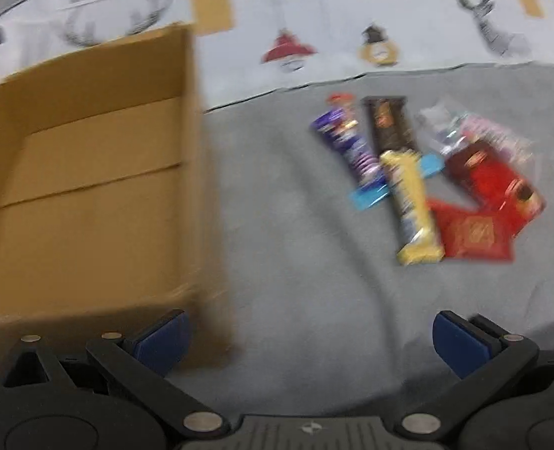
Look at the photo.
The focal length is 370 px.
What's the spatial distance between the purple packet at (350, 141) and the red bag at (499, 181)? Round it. 7 inches
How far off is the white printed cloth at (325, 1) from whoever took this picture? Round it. 20 inches
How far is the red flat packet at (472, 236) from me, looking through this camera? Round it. 13 inches
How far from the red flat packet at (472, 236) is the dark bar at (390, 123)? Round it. 7 inches
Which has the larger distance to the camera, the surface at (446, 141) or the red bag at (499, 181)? The surface at (446, 141)
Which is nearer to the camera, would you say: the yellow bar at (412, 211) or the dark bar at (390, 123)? The yellow bar
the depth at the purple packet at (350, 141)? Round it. 16 inches
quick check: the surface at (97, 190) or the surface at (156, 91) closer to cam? The surface at (97, 190)
